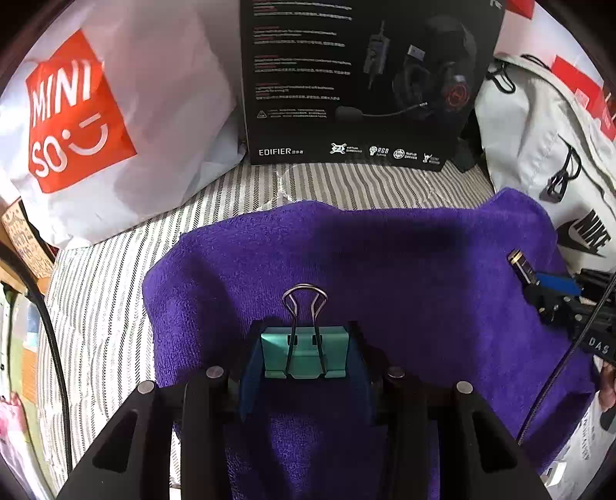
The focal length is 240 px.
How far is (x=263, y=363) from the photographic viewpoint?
0.354ft

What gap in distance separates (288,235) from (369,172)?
0.441 feet

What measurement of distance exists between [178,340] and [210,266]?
0.044 metres

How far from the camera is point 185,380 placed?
0.273 ft

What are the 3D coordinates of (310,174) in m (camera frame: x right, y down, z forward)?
(0.005, -0.085, 0.203)

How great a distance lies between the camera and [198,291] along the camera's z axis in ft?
0.356

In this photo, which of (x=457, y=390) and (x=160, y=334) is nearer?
(x=457, y=390)

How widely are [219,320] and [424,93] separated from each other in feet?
0.751

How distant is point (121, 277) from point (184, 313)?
0.098m

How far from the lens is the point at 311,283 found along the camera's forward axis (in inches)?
5.44

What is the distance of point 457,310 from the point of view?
5.40 inches

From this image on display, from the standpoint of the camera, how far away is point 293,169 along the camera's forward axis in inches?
8.05

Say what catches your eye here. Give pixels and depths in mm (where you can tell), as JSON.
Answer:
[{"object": "purple towel", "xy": [404, 269], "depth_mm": 148}, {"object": "teal clip", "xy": [305, 356], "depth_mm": 108}, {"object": "white bag", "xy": [96, 126]}, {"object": "headset carton", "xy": [366, 84], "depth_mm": 138}]

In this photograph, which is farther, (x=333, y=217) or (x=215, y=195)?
(x=215, y=195)

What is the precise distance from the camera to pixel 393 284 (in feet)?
0.470

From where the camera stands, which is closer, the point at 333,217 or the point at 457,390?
the point at 457,390

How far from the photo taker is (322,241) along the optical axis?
13.0 cm

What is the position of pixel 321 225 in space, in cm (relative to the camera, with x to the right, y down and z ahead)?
(0.9, -2.3, 12.7)
